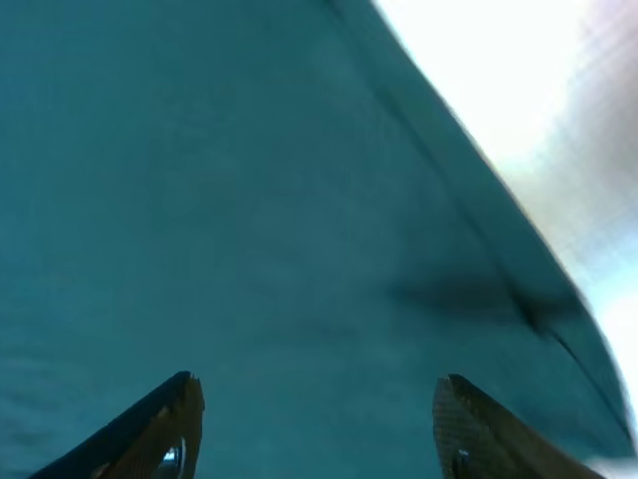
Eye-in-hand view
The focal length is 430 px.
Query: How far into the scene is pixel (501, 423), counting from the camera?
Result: 2.7 inches
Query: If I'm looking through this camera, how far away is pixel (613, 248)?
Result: 6.0 inches
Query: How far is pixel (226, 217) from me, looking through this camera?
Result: 8.4 inches
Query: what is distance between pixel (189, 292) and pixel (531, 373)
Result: 6.9 inches
